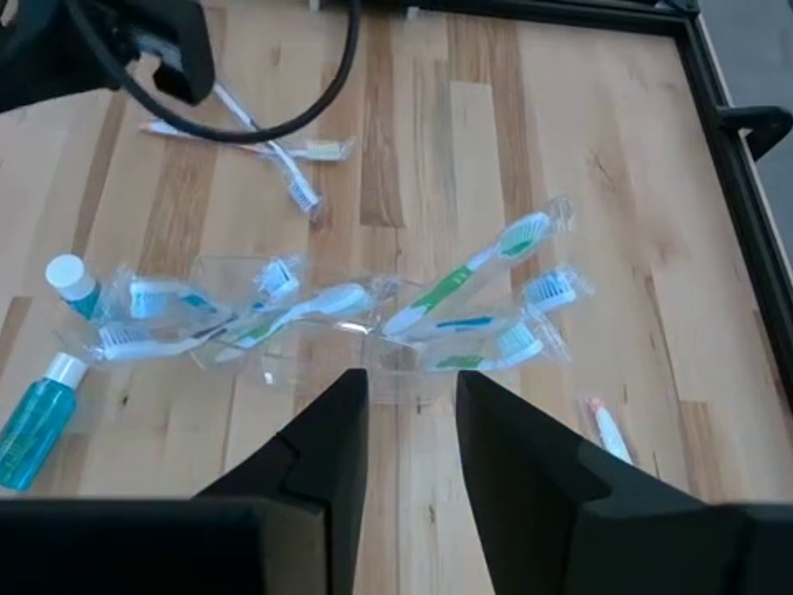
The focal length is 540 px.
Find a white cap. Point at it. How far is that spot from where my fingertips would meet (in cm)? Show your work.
Where the fingertips would meet: at (414, 390), depth: about 10.9 cm
White cap: at (70, 280), depth: about 32.1 cm
Forward = object depth - fingertip depth = 32.1 - 10.9 = 21.2 cm
Right of the fingertips: about -18.6 cm
Down from the fingertips: about -3.0 cm
Straight-line distance = sqrt(forward^2 + right^2 + down^2) = sqrt(21.2^2 + (-18.6)^2 + (-3.0)^2) = 28.4 cm
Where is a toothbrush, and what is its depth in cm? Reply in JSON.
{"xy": [521, 238], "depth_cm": 26.7}
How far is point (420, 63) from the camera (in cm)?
55.2
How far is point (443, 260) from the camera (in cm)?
45.7
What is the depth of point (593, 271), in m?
0.47
